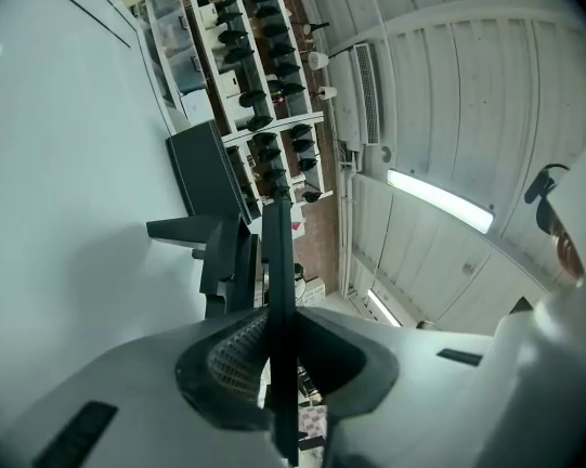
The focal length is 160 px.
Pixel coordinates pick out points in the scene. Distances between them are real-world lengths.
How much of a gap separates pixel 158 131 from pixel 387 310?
3915mm

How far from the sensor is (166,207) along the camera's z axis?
0.185 m

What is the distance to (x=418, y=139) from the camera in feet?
5.238

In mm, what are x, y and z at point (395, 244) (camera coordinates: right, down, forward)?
(1868, 200, 2741)

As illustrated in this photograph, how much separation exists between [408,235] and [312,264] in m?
2.384

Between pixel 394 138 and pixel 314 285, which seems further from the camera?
pixel 314 285

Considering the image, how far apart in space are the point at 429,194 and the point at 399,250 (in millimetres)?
1543

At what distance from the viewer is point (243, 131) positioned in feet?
4.945

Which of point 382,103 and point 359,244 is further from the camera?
point 359,244

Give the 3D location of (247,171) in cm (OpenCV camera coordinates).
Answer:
(-52.9, -73.2, 179.0)

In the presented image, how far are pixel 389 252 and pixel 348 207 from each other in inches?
47.73

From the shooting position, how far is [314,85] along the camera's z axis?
2.046 metres

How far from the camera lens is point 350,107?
1947 mm

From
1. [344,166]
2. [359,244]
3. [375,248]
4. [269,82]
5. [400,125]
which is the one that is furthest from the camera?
[359,244]

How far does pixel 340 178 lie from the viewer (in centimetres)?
285.8

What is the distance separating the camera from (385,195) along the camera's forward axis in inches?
100.98

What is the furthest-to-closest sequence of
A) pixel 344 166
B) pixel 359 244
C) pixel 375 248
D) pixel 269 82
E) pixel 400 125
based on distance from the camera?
pixel 359 244
pixel 375 248
pixel 344 166
pixel 400 125
pixel 269 82

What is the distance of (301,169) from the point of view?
1.962m

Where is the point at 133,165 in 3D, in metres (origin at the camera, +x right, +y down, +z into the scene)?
(-0.176, -0.075, 0.125)

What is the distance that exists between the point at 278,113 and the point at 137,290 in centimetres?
269.4

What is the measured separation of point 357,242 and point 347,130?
101.82 inches

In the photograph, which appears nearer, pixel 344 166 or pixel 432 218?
pixel 432 218

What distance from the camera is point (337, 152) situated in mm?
2653
